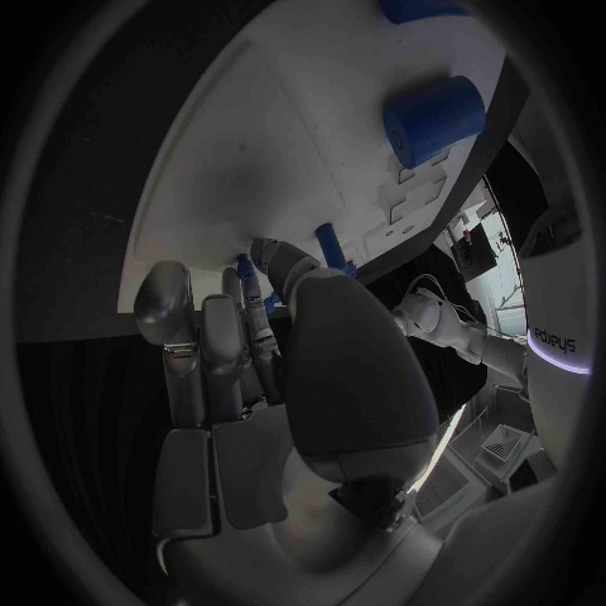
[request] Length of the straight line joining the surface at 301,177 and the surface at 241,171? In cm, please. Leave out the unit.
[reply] 3.4
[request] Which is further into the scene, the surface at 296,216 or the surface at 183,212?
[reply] surface at 296,216
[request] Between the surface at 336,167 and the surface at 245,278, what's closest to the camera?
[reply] surface at 336,167
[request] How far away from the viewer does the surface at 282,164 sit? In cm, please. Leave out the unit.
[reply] 7.4
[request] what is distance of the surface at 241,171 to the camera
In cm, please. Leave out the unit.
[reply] 6.8
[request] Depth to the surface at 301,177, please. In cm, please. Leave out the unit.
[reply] 8.6
